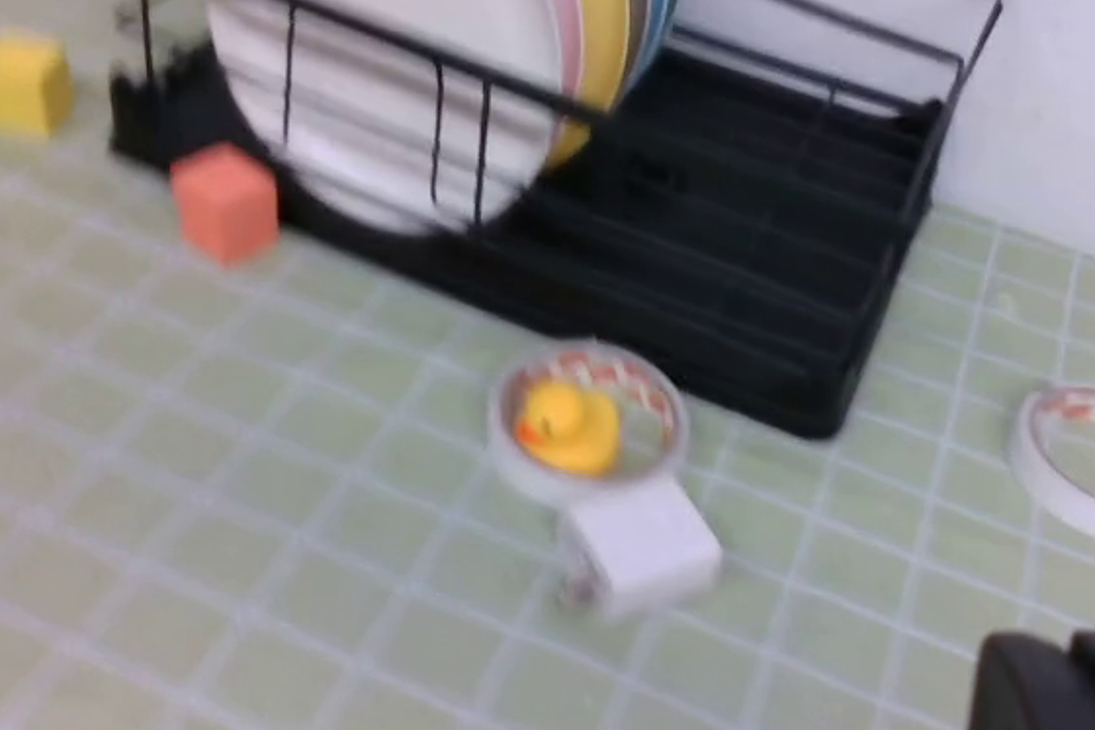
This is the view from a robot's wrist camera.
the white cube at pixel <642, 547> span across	0.056m.
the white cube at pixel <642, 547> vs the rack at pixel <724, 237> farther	The rack.
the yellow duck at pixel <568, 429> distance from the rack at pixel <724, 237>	0.186m.
